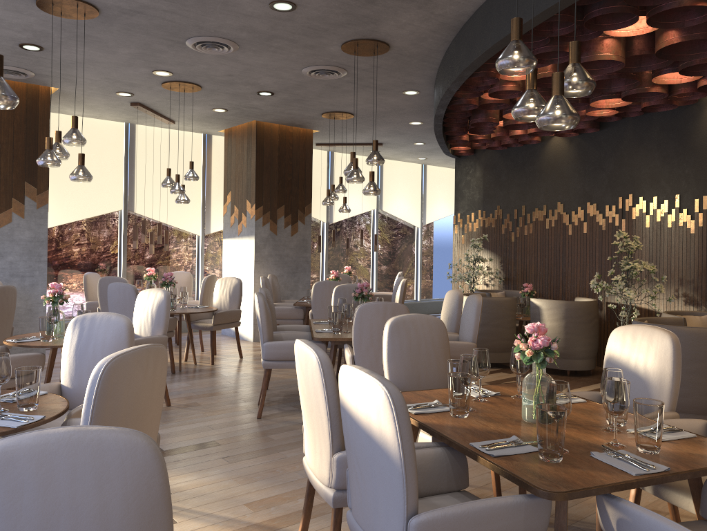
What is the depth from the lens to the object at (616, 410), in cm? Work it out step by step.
Edge pixels: (616, 377), (616, 448)
Actual size across the line of sight ≈ 26.2 cm
Apparent size = 448 - 377 = 71 px
Focal length ≈ 610 px
Distance from the camera = focal length · actual size / apparent size = 610 · 26.2 / 71 = 225.1 cm
